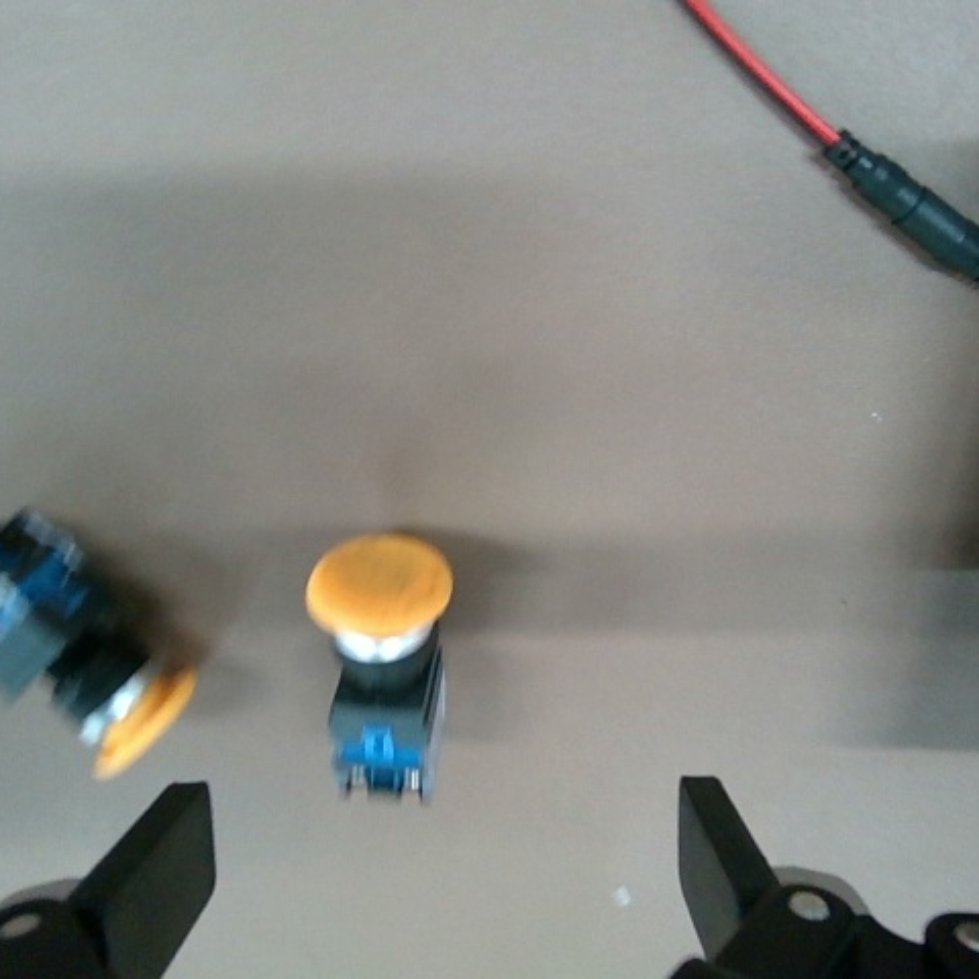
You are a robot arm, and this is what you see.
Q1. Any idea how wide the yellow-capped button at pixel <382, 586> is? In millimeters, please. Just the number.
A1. 38

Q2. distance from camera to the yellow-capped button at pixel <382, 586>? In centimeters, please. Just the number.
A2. 21

